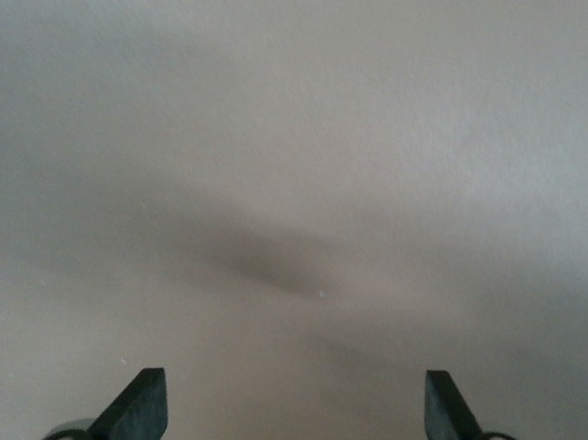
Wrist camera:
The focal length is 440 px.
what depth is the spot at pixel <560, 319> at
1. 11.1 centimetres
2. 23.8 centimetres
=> 2.
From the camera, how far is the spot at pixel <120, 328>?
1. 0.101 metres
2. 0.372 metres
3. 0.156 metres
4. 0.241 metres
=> 4.
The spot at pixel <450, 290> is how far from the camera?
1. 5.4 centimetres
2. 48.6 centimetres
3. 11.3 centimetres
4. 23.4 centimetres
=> 4.
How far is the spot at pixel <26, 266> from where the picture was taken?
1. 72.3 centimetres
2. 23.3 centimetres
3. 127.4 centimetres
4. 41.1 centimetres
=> 2.
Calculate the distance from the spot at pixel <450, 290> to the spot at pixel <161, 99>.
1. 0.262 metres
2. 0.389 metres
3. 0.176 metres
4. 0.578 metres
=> 3.
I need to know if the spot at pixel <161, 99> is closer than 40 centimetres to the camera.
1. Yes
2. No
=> 1.
